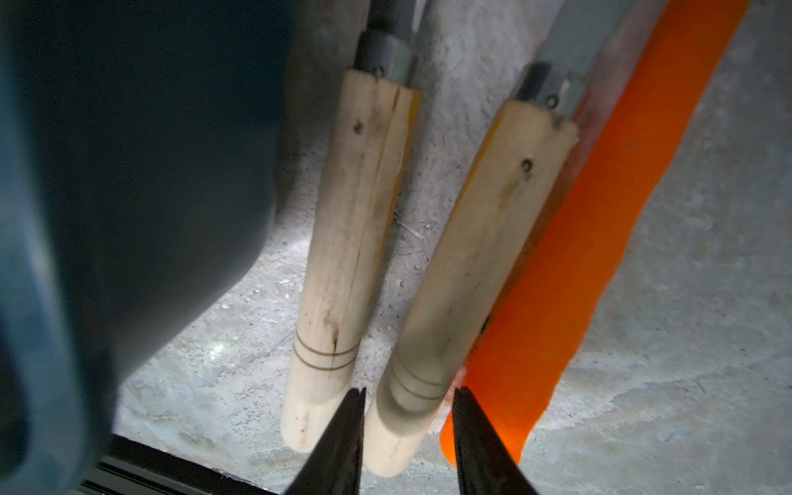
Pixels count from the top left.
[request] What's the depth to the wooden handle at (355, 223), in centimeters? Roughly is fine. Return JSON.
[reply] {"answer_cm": 8}
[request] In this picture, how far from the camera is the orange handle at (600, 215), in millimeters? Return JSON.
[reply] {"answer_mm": 72}
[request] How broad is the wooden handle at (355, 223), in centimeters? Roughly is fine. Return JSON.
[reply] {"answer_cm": 2}
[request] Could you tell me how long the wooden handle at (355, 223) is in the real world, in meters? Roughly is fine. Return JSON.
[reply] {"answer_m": 0.12}
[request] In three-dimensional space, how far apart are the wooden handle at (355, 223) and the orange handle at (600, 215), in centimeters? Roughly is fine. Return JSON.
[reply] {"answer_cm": 6}
